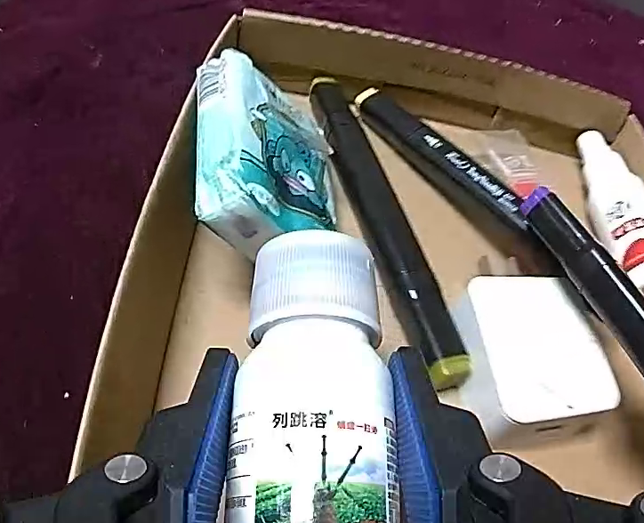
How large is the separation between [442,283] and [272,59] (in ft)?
0.40

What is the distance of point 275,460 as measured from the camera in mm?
89

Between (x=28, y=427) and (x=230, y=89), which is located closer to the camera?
(x=28, y=427)

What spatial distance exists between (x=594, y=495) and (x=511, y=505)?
111 millimetres

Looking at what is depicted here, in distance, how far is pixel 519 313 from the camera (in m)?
0.16

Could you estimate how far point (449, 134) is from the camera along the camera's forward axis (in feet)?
0.82

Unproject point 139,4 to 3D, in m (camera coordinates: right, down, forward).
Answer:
(-0.100, -0.140, 0.263)

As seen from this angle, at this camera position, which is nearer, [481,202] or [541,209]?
[541,209]

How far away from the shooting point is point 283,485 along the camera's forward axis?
8.7 centimetres

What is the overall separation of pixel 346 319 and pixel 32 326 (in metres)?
0.10

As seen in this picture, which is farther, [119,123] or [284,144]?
[119,123]

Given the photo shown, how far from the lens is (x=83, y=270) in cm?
16.6

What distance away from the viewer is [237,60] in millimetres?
174

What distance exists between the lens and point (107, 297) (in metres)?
0.16

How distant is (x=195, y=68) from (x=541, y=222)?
0.17m

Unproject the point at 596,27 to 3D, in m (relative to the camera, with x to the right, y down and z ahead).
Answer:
(0.238, -0.197, 0.395)

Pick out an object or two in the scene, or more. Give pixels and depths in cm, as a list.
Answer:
- printed landscape label (310, 428): 9.2 cm
- red label (642, 253): 18.9 cm
- teal tissue pack (257, 151): 15.6 cm
- flat white square adapter (540, 350): 15.3 cm
- shallow brown cardboard tray (163, 231): 15.4 cm

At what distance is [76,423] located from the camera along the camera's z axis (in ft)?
0.45
